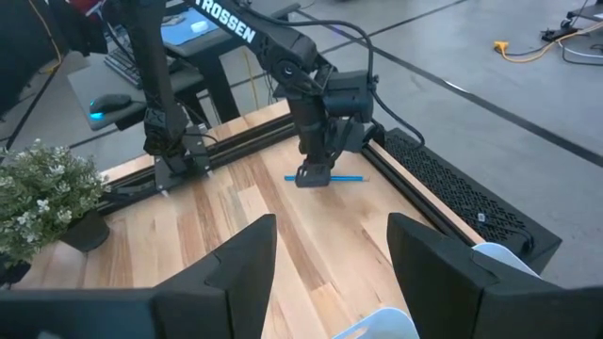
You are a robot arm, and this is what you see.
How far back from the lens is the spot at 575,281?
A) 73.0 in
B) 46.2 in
B) 46.2 in
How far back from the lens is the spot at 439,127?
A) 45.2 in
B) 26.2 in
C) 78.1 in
C) 78.1 in
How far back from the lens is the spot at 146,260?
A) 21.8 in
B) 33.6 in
A) 21.8 in
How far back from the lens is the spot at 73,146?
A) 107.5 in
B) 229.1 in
A) 107.5 in
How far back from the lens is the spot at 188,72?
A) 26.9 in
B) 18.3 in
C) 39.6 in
C) 39.6 in
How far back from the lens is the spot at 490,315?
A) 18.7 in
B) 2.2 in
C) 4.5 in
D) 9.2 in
B) 2.2 in
